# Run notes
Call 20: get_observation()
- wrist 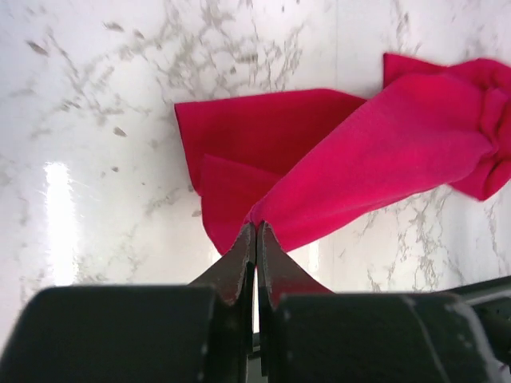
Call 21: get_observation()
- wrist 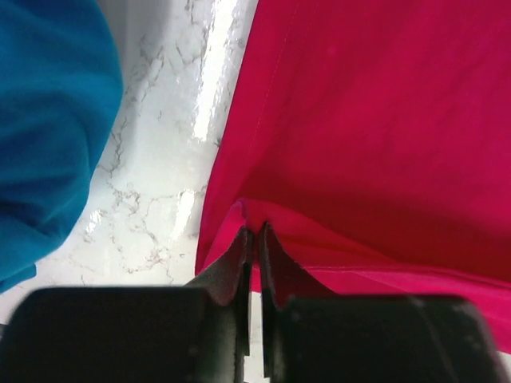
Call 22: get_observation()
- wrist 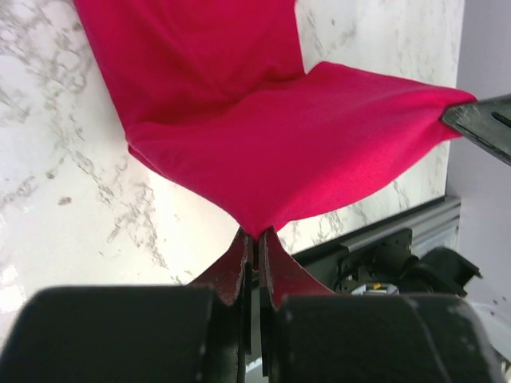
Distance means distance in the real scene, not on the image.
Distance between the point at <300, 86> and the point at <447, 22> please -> Looks like 416 mm.
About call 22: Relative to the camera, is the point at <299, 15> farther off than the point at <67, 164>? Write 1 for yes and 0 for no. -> 1
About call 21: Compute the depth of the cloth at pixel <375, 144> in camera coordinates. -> Estimated at 150 mm.
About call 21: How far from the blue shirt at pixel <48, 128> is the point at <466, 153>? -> 177 mm or so.
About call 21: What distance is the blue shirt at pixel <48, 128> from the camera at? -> Maybe 108 mm.
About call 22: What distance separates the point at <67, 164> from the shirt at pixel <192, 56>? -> Somewhere around 154 mm.
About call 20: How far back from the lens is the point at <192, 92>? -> Roughly 303 mm from the viewpoint.
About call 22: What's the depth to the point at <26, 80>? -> Around 248 mm.
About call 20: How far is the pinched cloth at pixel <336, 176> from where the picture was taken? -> Looks like 264 mm.
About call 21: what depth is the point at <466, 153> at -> Depth: 148 mm.
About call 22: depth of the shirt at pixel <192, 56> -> Around 304 mm.
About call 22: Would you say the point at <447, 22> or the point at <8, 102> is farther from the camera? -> The point at <447, 22> is the more distant one.
